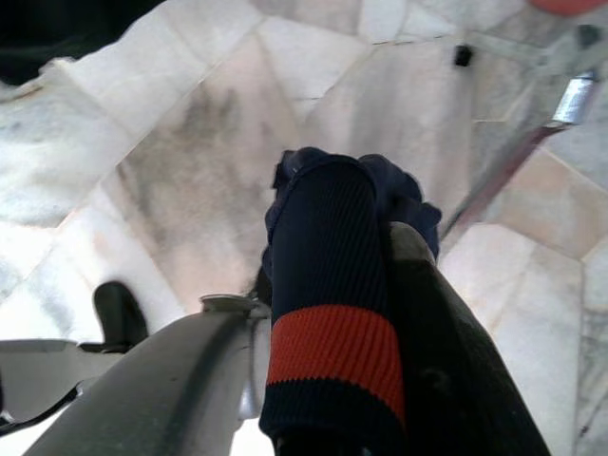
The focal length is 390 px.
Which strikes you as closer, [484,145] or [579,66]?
[579,66]

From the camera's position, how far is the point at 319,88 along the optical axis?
2.156 feet

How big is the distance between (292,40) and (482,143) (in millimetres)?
368

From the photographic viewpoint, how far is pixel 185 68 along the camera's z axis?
0.661 m

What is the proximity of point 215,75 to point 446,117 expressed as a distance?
402mm

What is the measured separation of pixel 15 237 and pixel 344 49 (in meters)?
0.662

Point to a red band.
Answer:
[332,351]

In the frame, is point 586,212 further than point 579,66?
Yes

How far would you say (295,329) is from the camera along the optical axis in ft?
0.213

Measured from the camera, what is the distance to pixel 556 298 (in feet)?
2.154

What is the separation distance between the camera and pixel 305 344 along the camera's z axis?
0.207 feet

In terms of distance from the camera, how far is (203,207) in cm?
66.2

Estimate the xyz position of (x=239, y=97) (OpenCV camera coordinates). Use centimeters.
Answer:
(-11.2, -21.7, 66.0)

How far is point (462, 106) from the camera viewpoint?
2.134 ft

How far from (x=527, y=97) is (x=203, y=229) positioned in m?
0.594

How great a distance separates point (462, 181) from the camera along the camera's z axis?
65.4 cm

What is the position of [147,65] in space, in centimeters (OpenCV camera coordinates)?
(-27.2, -27.4, 66.3)
